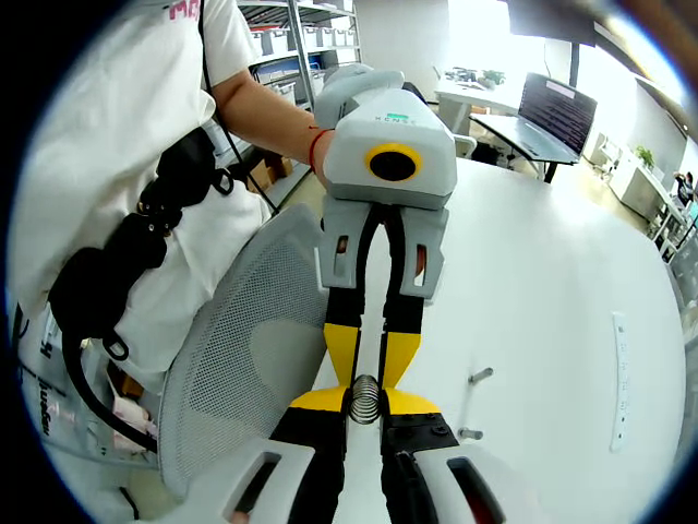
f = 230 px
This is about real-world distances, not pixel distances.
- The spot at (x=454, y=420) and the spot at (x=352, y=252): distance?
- Approximately 26.3cm
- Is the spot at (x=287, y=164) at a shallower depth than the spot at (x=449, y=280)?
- No
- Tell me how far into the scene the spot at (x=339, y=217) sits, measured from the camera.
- Approximately 14.5cm
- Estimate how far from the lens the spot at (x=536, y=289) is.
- Approximately 33.1cm
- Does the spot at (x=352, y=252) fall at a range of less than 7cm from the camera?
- No
